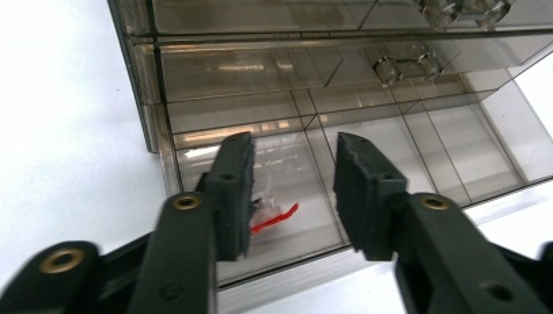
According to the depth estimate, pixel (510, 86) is 9 in from the camera.
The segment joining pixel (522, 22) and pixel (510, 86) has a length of 5 in.
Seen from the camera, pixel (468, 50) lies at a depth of 6 in.
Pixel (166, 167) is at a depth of 5 in.
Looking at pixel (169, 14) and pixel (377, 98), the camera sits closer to pixel (169, 14).
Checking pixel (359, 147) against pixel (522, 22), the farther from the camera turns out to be pixel (522, 22).
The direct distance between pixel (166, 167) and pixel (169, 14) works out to 3 in.
